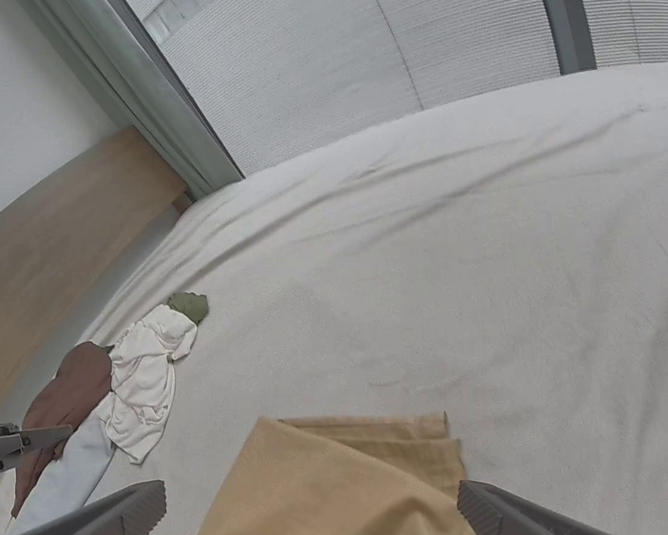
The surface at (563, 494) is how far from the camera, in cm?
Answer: 14.2
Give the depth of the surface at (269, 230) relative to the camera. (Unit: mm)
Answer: 685
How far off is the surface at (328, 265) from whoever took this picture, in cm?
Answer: 47.4
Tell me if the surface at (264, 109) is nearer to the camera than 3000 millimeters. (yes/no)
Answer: Yes
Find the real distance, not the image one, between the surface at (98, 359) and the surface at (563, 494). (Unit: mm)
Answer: 744
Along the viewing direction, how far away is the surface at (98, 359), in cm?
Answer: 52.7
